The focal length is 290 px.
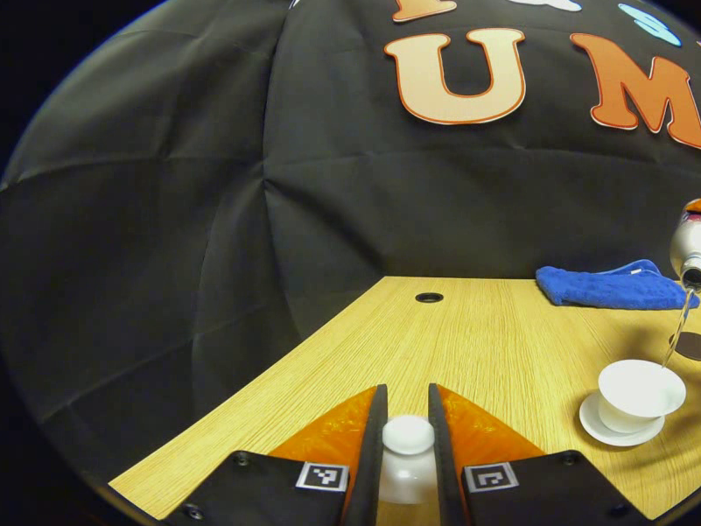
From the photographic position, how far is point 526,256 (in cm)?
53.0

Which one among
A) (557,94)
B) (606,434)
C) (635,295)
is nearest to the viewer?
(606,434)

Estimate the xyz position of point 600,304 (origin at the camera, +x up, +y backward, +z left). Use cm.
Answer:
(-8.0, -34.6, -44.0)

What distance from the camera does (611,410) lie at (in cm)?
10.5

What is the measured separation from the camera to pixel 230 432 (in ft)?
0.674

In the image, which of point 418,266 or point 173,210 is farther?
point 418,266

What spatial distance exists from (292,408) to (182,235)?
1.319ft

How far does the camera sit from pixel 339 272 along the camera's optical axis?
27.43 inches

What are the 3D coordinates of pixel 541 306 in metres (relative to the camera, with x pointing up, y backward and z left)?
(-0.089, -0.417, -0.343)

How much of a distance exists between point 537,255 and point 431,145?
359 mm

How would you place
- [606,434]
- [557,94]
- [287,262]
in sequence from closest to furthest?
[606,434] < [557,94] < [287,262]

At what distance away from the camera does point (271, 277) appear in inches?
26.87

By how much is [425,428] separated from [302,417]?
0.590 ft

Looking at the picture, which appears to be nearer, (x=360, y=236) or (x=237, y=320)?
(x=237, y=320)

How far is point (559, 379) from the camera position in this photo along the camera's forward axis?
0.220 metres

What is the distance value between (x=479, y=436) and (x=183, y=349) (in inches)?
21.33

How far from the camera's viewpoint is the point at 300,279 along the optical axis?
0.722 m

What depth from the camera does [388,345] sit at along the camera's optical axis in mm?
377

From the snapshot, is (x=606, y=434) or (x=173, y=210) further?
(x=173, y=210)

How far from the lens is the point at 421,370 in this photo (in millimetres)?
302

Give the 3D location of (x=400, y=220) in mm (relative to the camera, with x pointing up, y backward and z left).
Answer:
(108, -615, -110)

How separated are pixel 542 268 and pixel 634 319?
0.876 ft

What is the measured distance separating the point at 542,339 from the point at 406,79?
0.641 m
